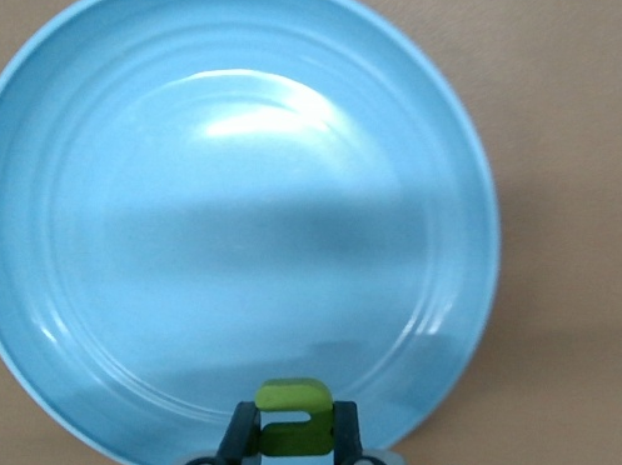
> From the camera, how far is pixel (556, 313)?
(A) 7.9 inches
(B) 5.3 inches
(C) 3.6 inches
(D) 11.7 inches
A
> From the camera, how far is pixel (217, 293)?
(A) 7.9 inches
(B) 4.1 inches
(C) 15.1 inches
A
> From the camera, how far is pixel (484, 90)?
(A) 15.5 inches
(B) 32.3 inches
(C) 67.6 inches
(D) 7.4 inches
D
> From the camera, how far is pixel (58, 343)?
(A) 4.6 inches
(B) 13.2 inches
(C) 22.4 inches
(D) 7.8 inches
D
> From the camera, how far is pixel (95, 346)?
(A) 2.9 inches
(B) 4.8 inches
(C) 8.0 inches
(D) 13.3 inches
C
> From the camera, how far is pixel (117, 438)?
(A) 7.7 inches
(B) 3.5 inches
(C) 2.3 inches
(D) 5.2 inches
A
